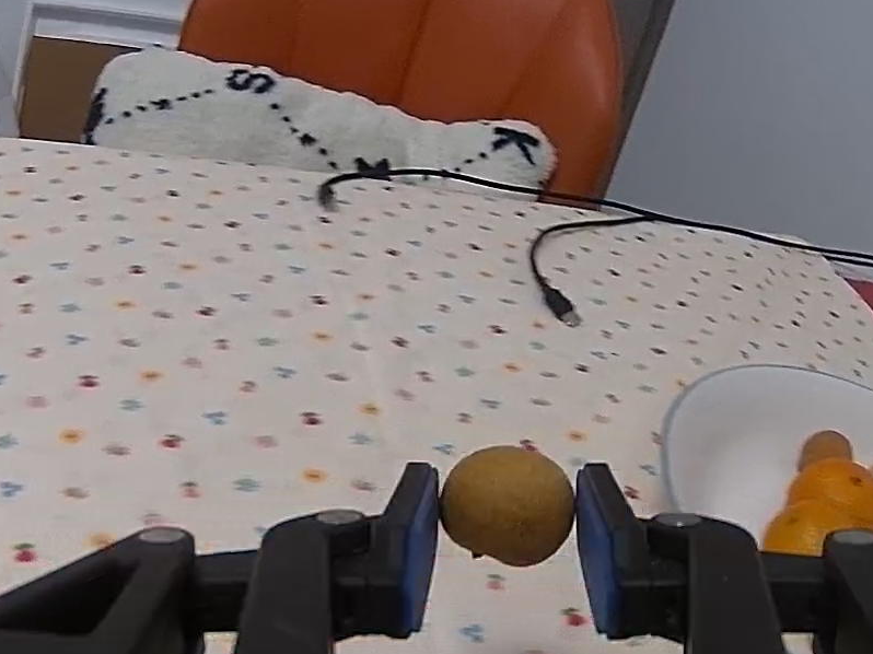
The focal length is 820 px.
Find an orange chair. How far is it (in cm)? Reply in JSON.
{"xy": [410, 19], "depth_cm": 86.1}
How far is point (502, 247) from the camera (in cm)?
48.3
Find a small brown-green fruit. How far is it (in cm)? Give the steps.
Pixel: (508, 517)
Opposite edges: (507, 445), (507, 564)
Size in pixels = 564 − 445 = 119 px
Actual size ≈ 2.3 cm
Depth = focal length × actual size / size in pixels = 820 × 2.3 / 119 = 15.8 cm
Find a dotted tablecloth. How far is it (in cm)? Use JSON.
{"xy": [81, 326], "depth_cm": 30.3}
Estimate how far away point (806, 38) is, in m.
1.34
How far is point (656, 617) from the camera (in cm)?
10.4
